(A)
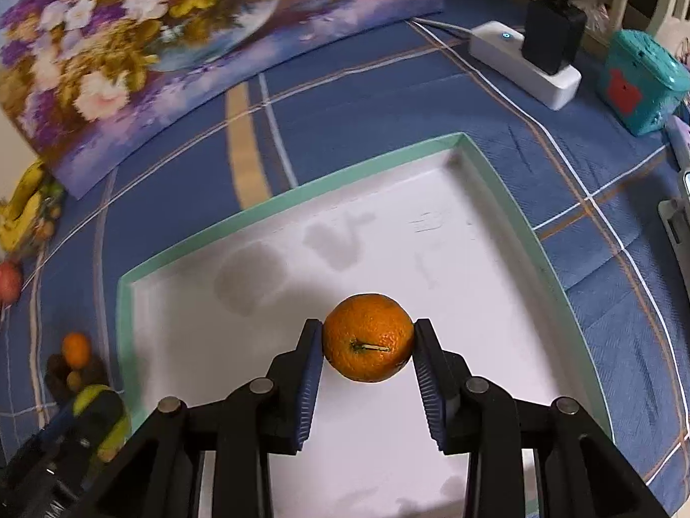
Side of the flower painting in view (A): left.
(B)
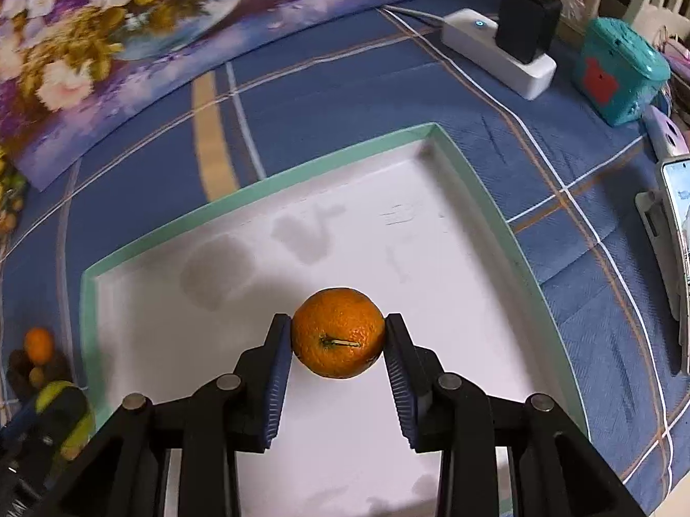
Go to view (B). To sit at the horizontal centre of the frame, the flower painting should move right.
